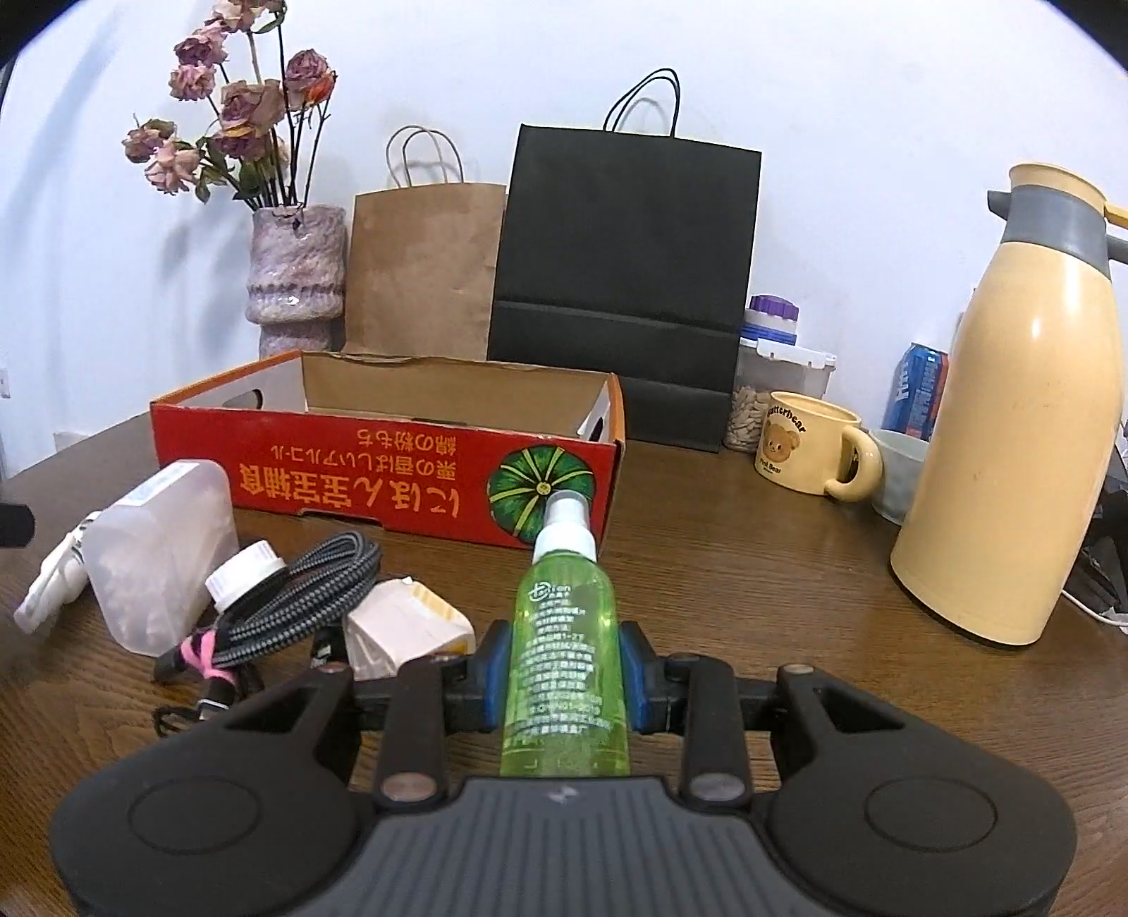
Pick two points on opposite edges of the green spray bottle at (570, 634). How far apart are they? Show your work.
Real size ~ 2.5 cm
Opposite edges: (512, 634), (617, 634)
Size in pixels = 617 - 512 = 105 px
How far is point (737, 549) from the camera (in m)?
0.339
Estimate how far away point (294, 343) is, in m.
0.564
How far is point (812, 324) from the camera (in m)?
0.575
